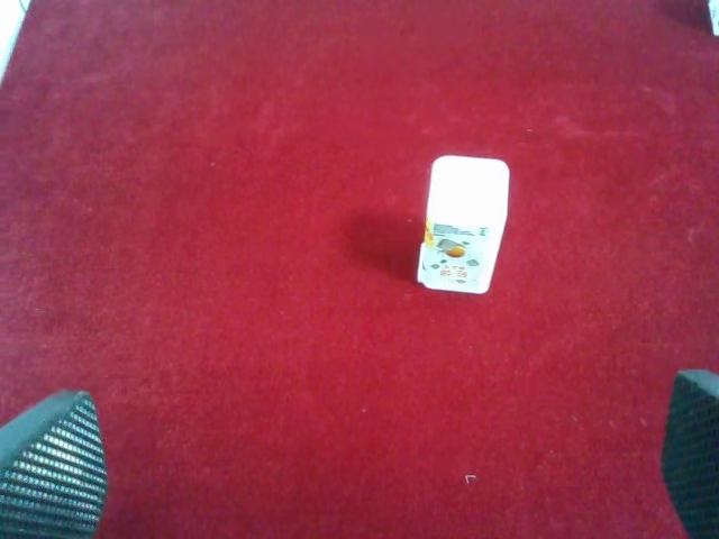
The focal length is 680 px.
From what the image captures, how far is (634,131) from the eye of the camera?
1.607 ft

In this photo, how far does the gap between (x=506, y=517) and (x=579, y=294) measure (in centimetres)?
14.3

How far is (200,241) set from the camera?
17.39 inches

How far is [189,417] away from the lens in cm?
37.6

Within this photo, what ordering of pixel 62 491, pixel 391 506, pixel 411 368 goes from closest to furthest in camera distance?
pixel 62 491 < pixel 391 506 < pixel 411 368

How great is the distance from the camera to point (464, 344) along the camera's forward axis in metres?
0.40

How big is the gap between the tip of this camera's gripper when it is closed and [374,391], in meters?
0.27

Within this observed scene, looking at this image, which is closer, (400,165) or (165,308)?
(165,308)

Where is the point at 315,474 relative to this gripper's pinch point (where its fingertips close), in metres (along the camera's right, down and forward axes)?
(-0.029, 0.078, 0.237)

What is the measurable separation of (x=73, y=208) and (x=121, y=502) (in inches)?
8.05

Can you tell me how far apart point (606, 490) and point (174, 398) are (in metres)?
0.23

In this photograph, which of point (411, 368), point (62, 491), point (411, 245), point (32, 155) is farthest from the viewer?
point (32, 155)

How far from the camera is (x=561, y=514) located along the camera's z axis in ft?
1.13

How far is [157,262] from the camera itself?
0.43m

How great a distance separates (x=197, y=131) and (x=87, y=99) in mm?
93

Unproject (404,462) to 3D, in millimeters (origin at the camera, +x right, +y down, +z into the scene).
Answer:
(22, 100, 360)

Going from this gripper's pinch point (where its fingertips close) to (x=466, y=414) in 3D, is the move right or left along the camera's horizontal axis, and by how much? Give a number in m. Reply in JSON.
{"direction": "right", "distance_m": 0.053}

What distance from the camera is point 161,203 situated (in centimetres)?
46.0

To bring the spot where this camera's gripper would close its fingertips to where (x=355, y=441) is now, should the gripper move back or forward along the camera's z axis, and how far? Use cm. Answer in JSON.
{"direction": "forward", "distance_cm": 24.7}

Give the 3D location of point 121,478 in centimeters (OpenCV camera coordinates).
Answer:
(-12.5, 10.8, 35.8)

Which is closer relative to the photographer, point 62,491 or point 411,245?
point 62,491

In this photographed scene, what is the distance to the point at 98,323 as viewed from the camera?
409 mm

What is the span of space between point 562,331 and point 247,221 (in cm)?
21.0

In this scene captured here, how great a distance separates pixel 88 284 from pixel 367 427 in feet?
0.64

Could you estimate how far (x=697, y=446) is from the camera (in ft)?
0.36

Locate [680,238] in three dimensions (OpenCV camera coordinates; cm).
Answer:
(20.1, -2.0, 43.7)

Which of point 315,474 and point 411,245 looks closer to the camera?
point 315,474
